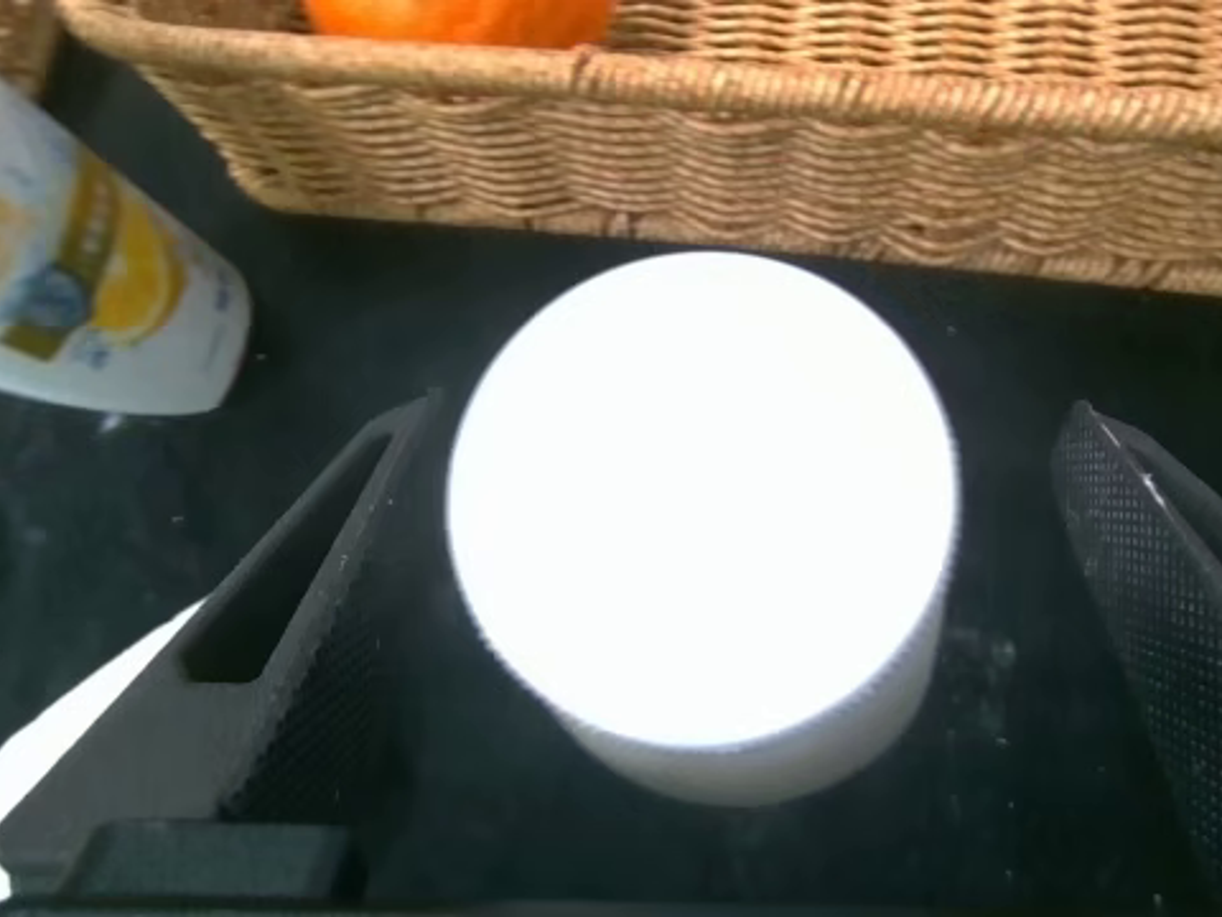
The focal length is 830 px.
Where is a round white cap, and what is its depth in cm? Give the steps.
Location: (698, 520)
Opposite edges: (448, 483), (951, 567)
Apparent size = sqrt((951 - 448)^2 + (567 - 483)^2) = 510 px
Actual size: about 4.1 cm
Distance from the camera = focal length * actual size / apparent size = 830 * 4.1 / 510 = 6.7 cm
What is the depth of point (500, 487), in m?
0.069
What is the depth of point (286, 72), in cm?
18.5
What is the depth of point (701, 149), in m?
0.192
